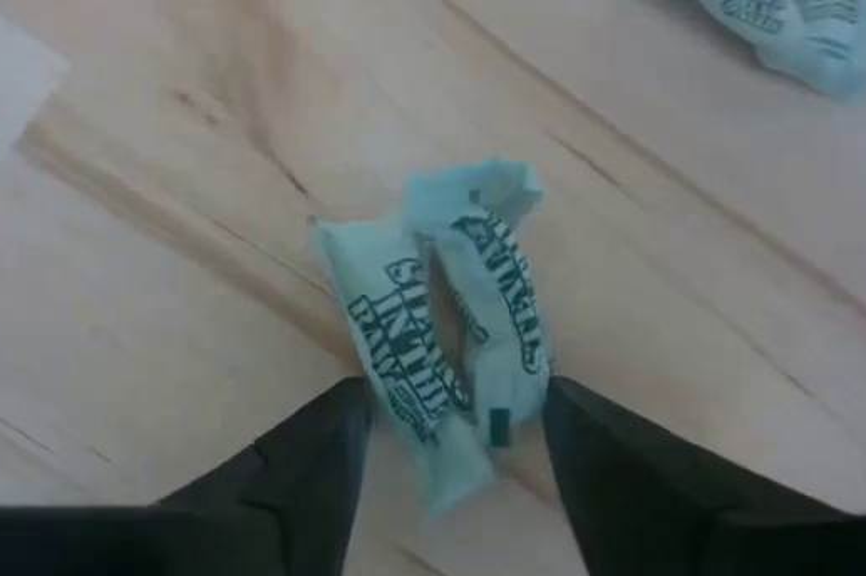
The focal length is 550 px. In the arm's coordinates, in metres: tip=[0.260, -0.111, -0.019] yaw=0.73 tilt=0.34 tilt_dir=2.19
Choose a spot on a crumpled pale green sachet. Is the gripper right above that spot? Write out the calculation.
Crumpled pale green sachet: at (399, 344)
Spot straight below the gripper: (456, 397)
Error right in the picture ~ -0.011 m
Error up in the picture ~ 0.011 m
Picture right, in the arm's axes = (cos(yaw), sin(yaw)) = (cos(0.73), sin(0.73)) = (0.745, 0.667)
Picture up, in the arm's axes = (-sin(yaw), cos(yaw)) = (-0.667, 0.745)
Move = error right * picture right + error up * picture up = -0.011 * (0.745, 0.667) + 0.011 * (-0.667, 0.745) = (-0.016, 0.001) m
Goal = tip + move = (0.260, -0.111) + (-0.016, 0.001) = (0.244, -0.110) m
Length of the move = sqrt((-0.016)**2 + 0.001**2) = 0.016 m
Lined up (within 0.02 m)? 0.016 < 0.02, so yes
